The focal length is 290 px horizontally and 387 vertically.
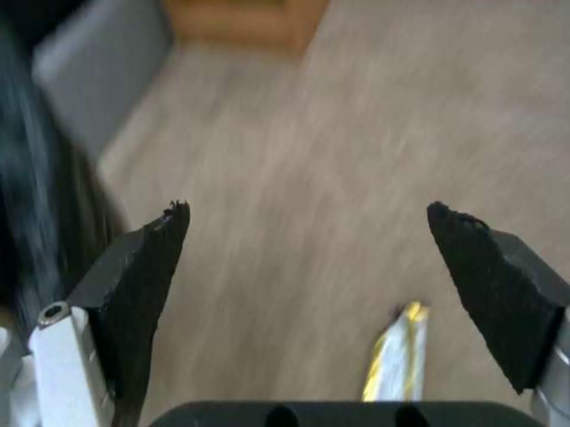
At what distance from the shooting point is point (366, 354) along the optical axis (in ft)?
1.370

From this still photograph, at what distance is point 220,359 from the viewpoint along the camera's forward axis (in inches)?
18.06

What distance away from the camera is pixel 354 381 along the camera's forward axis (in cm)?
41.7

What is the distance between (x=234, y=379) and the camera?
17.47 inches
